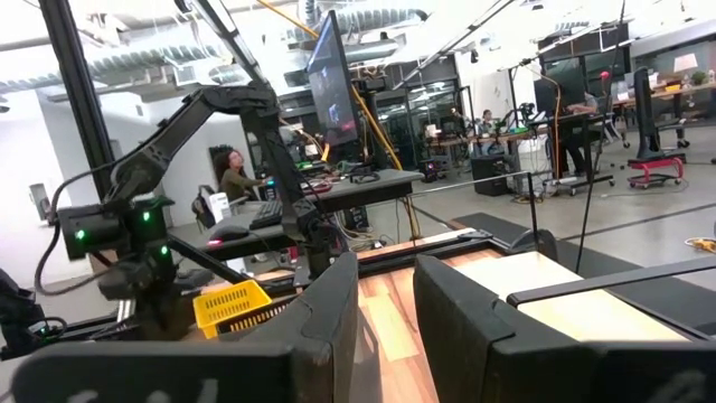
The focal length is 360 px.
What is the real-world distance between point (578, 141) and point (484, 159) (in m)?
0.935

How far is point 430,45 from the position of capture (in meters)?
4.892

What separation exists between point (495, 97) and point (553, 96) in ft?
4.589

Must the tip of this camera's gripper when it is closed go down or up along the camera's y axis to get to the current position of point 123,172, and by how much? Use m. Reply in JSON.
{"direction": "up", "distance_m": 0.063}

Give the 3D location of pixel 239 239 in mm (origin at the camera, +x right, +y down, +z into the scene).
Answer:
(-340, 105, 1069)

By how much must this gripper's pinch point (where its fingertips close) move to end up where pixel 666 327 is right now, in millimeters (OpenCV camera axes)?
(342, 122, 297)

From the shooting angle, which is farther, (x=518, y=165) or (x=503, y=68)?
(x=503, y=68)

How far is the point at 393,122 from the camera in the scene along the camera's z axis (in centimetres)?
511.2

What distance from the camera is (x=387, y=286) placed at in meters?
0.689

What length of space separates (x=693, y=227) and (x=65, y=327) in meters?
3.540

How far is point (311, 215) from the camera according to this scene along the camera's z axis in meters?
0.746

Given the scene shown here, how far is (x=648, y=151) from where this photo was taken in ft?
11.693

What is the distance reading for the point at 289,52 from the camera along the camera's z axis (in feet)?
12.930

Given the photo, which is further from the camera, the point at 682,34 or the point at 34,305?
the point at 682,34

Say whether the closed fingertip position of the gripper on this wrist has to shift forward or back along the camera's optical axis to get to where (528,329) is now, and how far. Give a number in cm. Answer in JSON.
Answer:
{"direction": "back", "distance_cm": 4.7}

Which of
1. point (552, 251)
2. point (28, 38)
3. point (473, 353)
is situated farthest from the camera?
point (28, 38)

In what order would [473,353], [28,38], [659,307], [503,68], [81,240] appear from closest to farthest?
1. [473,353]
2. [81,240]
3. [659,307]
4. [28,38]
5. [503,68]

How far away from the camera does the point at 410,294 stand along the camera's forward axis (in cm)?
63.3

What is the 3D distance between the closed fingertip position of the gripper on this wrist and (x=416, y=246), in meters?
0.735

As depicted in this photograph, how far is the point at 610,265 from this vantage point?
7.420 ft

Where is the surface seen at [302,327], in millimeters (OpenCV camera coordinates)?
(-9, 22, 63)

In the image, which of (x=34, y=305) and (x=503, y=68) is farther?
(x=503, y=68)

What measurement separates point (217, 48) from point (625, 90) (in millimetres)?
4790

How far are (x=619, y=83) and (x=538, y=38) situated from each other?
1132mm

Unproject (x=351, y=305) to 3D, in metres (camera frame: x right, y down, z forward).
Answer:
(-0.001, 0.023, 0.083)

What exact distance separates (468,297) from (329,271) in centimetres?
3.5

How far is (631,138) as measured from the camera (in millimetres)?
4561
